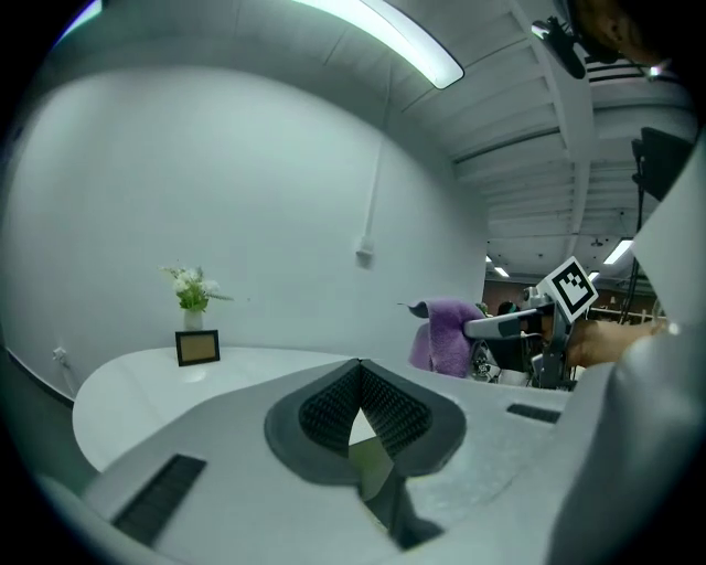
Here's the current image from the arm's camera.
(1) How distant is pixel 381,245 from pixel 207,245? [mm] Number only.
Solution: 882
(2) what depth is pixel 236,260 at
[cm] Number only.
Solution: 61.5
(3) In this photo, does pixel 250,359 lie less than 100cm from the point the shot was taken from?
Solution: yes
